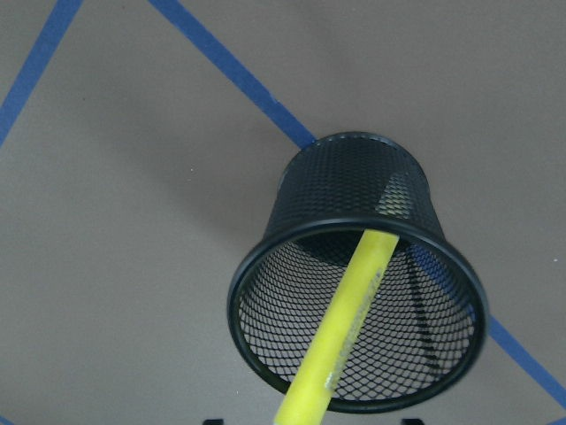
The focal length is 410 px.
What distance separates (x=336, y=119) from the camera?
0.684 ft

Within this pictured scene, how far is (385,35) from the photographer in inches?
7.37

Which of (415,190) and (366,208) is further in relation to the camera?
(415,190)

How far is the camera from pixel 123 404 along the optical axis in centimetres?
34.8

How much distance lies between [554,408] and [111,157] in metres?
0.34

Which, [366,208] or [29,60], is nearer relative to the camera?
[366,208]

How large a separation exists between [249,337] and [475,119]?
0.483 ft

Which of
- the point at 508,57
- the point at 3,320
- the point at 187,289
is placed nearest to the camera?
the point at 508,57

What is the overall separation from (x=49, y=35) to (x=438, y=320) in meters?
0.23

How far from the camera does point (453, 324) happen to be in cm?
15.7

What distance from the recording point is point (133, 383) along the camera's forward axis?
13.09 inches

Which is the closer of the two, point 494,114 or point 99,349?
point 494,114

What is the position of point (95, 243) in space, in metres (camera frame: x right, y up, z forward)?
(-0.122, -0.019, 0.268)

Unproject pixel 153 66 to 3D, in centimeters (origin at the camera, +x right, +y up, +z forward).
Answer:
(-6.6, 7.5, 20.8)

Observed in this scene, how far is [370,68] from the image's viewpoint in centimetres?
19.5

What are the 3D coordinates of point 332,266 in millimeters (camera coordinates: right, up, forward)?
(29, -32, 247)

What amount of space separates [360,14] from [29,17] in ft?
0.54

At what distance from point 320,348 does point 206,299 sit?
0.14m

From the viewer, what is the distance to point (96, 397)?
0.35 meters

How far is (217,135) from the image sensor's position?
0.726 feet

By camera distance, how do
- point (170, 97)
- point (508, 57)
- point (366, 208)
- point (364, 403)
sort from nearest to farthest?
point (366, 208) → point (364, 403) → point (508, 57) → point (170, 97)

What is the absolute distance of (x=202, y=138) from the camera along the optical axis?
22.3 cm

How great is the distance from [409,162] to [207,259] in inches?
5.38
